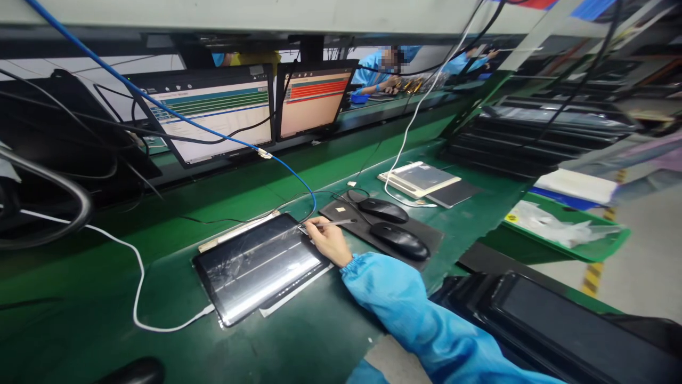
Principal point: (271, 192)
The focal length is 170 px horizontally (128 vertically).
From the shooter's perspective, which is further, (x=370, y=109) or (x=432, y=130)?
(x=370, y=109)

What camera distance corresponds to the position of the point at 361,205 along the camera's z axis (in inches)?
17.32

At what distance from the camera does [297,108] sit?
0.633 metres

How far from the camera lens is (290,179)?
57.5 cm

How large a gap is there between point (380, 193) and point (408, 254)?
234 mm

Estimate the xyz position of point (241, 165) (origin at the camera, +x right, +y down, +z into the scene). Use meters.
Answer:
(-0.115, -0.140, 0.654)

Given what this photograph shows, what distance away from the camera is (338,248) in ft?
0.988

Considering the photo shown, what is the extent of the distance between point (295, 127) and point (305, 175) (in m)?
0.296

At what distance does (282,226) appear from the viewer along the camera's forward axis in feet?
1.267

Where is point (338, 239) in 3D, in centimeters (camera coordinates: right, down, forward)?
(12.3, 11.5, 30.9)

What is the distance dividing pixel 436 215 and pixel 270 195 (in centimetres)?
44.8

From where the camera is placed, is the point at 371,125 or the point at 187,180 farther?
the point at 371,125

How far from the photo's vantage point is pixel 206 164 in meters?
0.617

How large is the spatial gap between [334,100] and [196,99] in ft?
1.885

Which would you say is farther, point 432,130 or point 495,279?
point 432,130

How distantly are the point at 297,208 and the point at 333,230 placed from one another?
15.0 centimetres

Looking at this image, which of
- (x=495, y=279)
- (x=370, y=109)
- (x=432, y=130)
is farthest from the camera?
(x=370, y=109)

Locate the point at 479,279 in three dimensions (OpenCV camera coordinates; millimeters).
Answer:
(564, 315, 454)

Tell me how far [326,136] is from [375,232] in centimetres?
67.4

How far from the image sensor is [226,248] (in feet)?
1.254

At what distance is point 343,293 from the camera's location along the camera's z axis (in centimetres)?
31.2

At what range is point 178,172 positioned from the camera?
1.896 ft

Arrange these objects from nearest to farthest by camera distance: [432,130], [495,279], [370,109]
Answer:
[495,279] < [432,130] < [370,109]
